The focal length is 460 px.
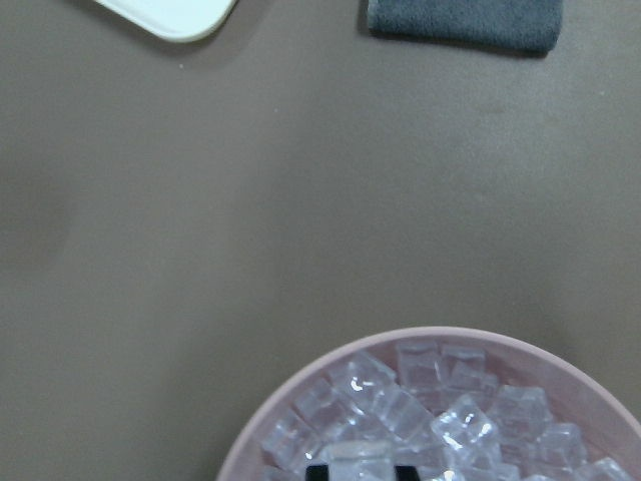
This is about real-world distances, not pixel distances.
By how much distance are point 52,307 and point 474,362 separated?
0.262 m

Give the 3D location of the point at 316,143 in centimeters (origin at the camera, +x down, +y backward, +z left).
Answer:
(-6.2, -30.3, 0.3)

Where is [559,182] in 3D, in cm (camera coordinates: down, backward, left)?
(-3.6, -29.3, -15.0)

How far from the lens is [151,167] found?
1.005 ft

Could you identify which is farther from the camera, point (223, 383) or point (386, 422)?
point (223, 383)

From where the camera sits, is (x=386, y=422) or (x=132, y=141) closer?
(x=386, y=422)

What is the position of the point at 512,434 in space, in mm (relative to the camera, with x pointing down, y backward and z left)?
(95, -224, -92)

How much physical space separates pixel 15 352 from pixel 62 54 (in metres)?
0.202

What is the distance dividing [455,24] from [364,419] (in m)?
0.242

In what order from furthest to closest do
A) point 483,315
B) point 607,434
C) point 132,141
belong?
point 132,141 → point 483,315 → point 607,434

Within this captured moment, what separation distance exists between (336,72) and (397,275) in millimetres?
139

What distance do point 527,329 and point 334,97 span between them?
191 mm

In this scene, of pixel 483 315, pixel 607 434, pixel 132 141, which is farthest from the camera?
pixel 132 141

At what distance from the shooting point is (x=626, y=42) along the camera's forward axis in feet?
0.979

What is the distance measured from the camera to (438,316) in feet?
0.950

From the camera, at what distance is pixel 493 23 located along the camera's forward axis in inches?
11.49

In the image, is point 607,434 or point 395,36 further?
point 395,36

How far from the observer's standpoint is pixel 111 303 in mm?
300

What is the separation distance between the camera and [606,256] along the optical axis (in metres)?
0.288

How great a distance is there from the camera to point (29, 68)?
31.6cm

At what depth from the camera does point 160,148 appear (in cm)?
30.7

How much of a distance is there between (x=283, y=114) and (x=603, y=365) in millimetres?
254

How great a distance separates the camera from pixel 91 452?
292 mm
